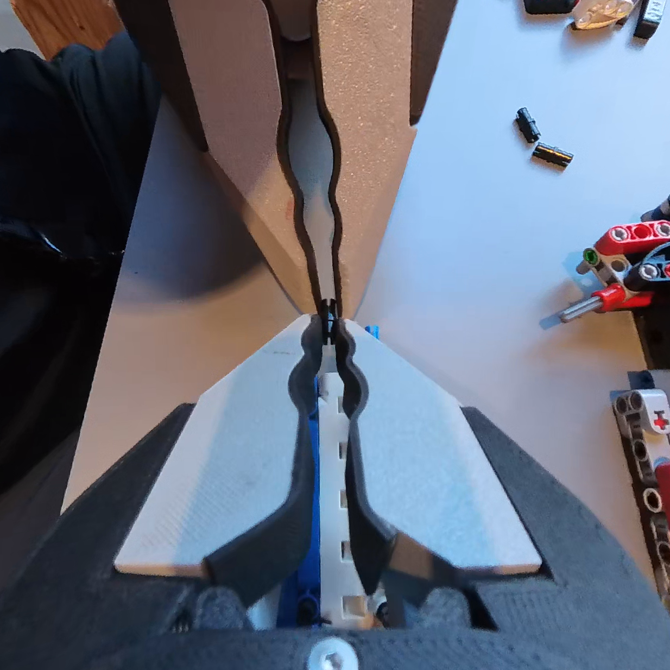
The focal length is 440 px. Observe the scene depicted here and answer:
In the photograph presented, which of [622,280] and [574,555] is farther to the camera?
[622,280]

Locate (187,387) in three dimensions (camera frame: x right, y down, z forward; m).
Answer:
(-0.056, 0.021, 0.165)

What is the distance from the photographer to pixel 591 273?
7.12 inches

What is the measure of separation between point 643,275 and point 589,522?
11.0cm

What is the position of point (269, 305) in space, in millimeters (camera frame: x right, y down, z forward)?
(-26, -11, 177)

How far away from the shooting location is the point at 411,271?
183mm

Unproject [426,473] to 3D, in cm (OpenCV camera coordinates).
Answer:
(1.7, 2.5, 7.8)

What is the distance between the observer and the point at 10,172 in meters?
0.202

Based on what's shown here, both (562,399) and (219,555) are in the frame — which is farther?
(562,399)

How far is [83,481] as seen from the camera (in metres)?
0.152

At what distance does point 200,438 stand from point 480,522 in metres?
0.054

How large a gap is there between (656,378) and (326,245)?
13.1 cm

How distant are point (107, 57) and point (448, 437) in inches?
16.24

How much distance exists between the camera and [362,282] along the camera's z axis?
0.146 meters

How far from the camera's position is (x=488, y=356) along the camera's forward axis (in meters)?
0.169

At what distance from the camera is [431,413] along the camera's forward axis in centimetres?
9.3

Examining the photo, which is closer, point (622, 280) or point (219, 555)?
point (219, 555)

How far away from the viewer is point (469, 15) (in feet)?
0.771

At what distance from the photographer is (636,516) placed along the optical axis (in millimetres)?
147

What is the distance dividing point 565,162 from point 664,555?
0.158 meters

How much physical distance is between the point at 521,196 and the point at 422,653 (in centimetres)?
18.9
